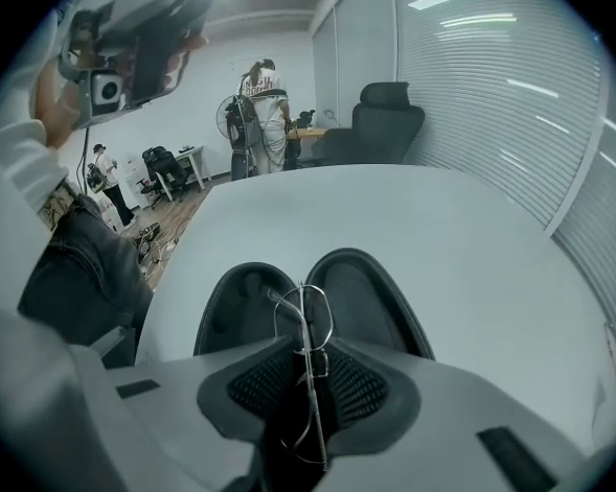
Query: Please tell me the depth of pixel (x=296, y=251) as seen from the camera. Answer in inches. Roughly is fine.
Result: From the lens, pixel (x=296, y=251) is about 7in away.
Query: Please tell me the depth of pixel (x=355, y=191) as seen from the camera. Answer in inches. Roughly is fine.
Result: From the lens, pixel (x=355, y=191) is about 12in away.
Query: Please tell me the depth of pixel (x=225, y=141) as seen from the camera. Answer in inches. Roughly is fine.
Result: From the lens, pixel (x=225, y=141) is about 93in away.
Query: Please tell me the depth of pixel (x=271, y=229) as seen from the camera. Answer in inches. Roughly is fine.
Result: From the lens, pixel (x=271, y=229) is about 9in away.
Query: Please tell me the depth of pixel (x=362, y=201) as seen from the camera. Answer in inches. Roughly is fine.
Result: From the lens, pixel (x=362, y=201) is about 11in away.
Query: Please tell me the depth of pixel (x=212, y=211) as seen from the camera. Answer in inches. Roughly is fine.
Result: From the lens, pixel (x=212, y=211) is about 11in away.
